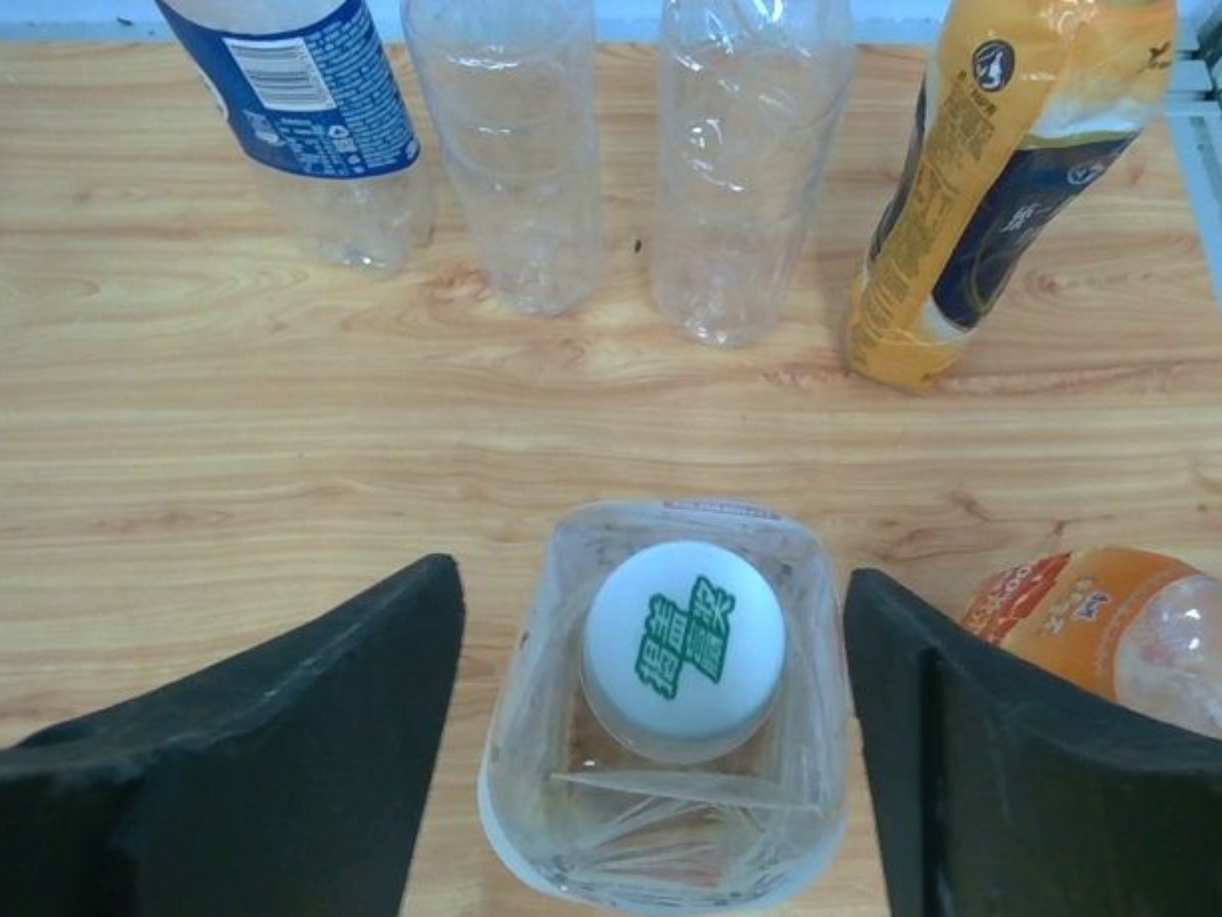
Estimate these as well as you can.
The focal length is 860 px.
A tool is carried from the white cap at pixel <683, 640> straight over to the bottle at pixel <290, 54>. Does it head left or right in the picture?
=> Left.
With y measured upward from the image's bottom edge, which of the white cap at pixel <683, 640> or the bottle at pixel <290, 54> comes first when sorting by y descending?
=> The bottle.
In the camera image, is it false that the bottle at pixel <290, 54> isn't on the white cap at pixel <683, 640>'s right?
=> No.
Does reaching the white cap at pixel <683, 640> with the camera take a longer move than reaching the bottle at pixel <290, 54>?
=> No.
